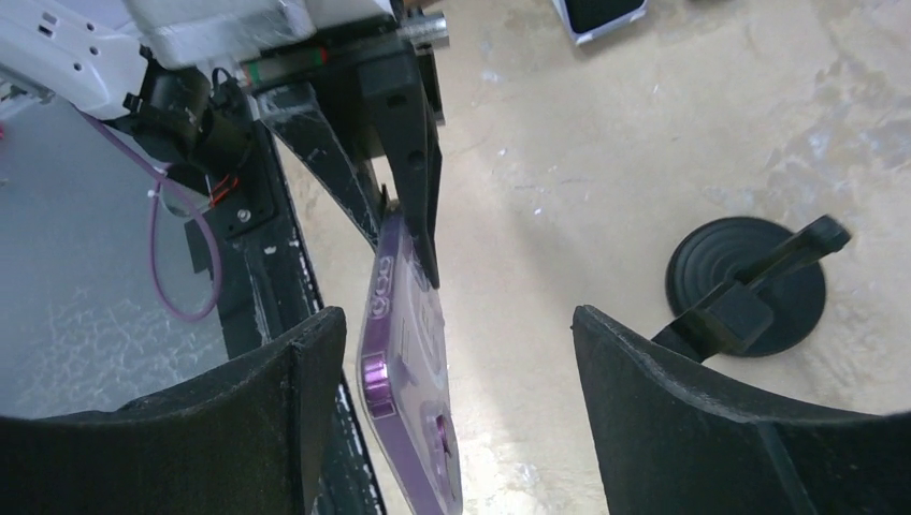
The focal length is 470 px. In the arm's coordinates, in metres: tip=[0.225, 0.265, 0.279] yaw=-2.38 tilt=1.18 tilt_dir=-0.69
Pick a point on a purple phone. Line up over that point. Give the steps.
Purple phone: at (403, 378)
Where the gripper would land: (552, 362)
Offset right in the picture ~ -0.011 m
Offset up in the picture ~ -0.021 m
Picture right, in the arm's axes = (cos(yaw), sin(yaw)) = (cos(-2.38), sin(-2.38)) = (-0.724, -0.690)
Picture up, in the arm's axes = (-sin(yaw), cos(yaw)) = (0.690, -0.724)
Move = offset right * picture right + offset up * picture up = -0.011 * (-0.724, -0.690) + (-0.021) * (0.690, -0.724) = (-0.007, 0.023) m
Target = tip + move = (0.225, 0.265) + (-0.007, 0.023) = (0.218, 0.288) m
Length of the move = sqrt((-0.007)**2 + 0.023**2) = 0.024 m
Lined up before moving (within 0.02 m)? 0.024 >= 0.02, so no
